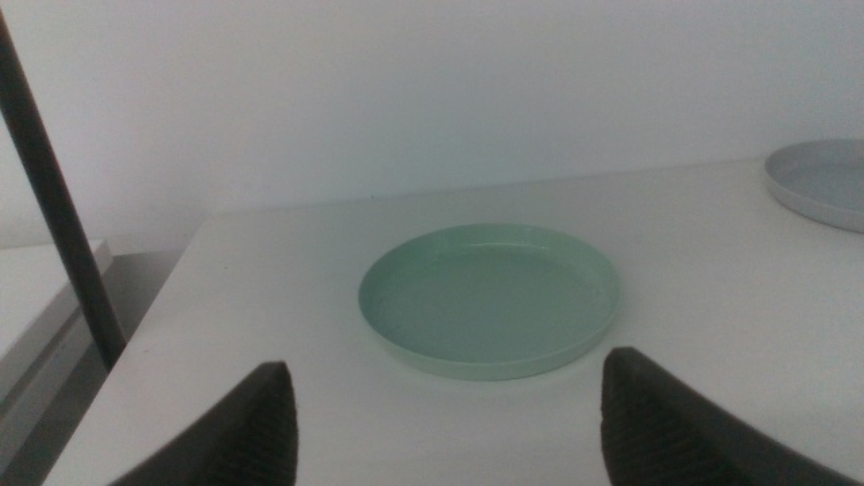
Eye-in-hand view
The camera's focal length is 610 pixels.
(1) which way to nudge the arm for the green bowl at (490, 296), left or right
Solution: Right, judging by the image.
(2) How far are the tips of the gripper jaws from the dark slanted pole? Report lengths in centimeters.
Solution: Estimated at 39 centimetres.
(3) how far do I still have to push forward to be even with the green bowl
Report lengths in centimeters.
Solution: About 32 centimetres.
